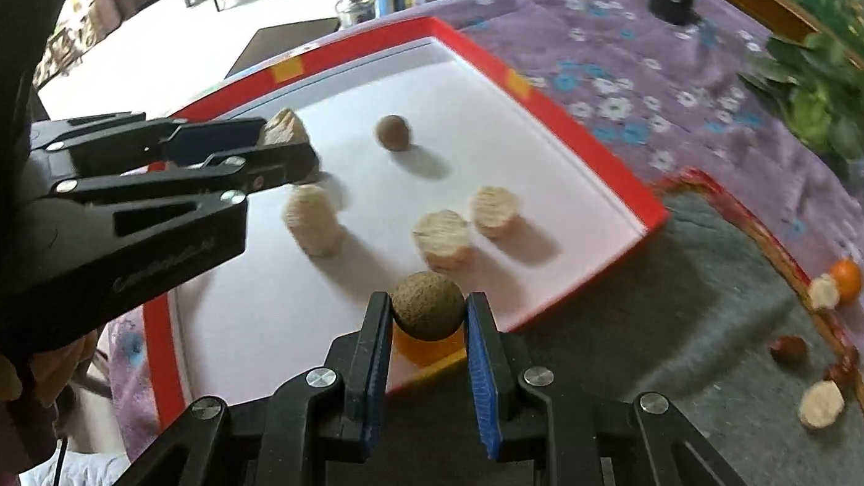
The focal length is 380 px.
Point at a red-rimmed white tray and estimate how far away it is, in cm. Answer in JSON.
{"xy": [257, 320], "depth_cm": 17.5}
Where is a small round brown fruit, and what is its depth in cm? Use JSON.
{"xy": [429, 303], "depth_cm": 11.0}
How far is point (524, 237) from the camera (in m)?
0.194
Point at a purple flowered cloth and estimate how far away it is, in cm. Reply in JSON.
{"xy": [659, 91], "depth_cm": 27.5}
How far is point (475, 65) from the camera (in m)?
0.281
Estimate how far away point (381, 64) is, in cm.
30.4
